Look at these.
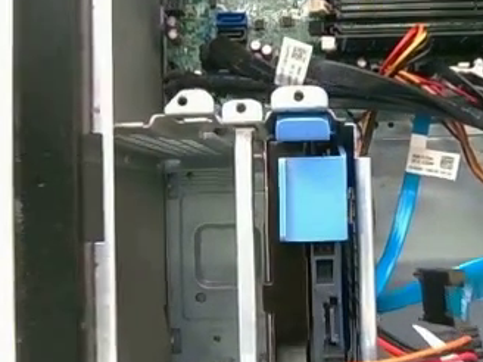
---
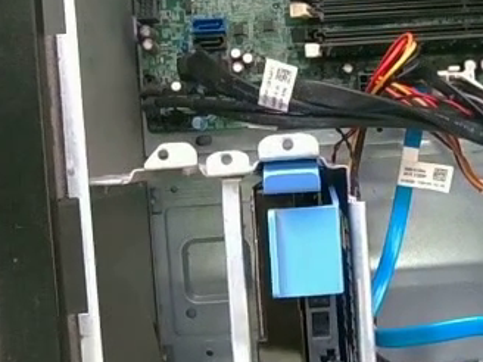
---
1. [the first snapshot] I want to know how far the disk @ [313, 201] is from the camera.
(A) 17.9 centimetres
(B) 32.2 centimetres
A
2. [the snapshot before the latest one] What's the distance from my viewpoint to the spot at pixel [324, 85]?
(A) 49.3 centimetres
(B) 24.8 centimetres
B
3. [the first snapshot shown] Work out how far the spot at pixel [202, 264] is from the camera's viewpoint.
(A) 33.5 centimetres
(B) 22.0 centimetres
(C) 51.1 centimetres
A
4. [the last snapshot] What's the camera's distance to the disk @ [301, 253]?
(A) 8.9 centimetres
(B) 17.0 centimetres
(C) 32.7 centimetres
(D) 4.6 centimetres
B
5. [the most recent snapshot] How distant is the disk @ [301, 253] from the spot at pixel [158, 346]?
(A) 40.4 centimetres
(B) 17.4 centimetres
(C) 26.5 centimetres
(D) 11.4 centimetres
B
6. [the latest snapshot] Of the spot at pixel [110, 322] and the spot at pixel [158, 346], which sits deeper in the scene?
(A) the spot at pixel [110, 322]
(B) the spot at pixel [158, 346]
B
